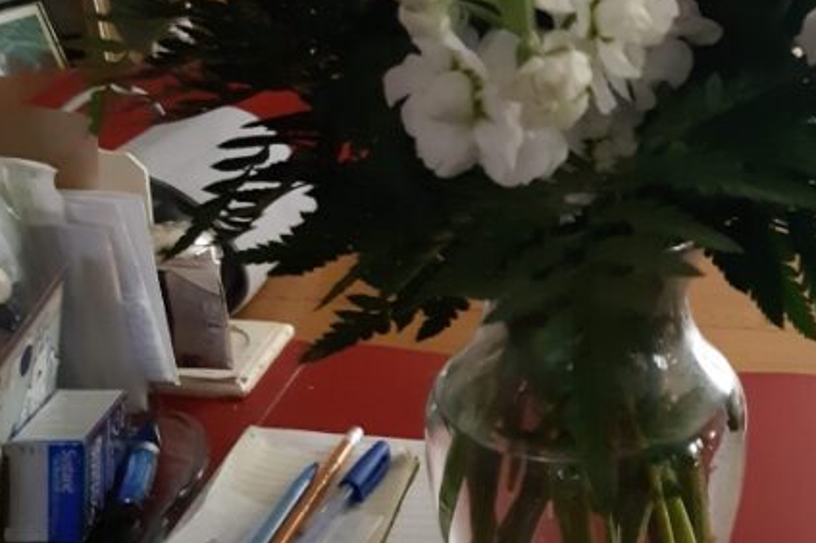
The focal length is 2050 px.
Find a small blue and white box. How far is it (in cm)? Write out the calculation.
Position in the image: (64, 465)
Edge pixels: (27, 542), (99, 391)
Apparent span = sqrt((99 - 27)^2 + (542 - 391)^2) = 167 px
Actual span: about 7.4 cm
Distance = focal length * actual span / apparent span = 2050 * 7.4 / 167 = 90.8 cm
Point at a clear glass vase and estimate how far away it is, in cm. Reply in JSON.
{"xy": [589, 495], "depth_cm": 81.4}
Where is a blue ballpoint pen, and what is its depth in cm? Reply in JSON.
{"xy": [316, 534], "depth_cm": 96.3}
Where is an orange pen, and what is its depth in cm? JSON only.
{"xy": [280, 542], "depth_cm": 94.9}
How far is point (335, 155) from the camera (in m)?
0.76
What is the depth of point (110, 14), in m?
0.74
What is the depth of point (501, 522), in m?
0.84
